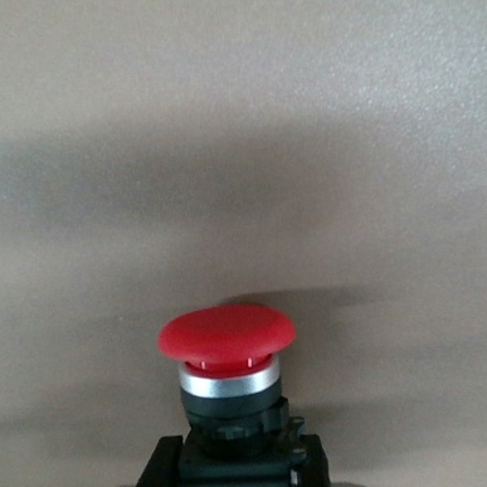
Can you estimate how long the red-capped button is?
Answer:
roughly 3.8 cm
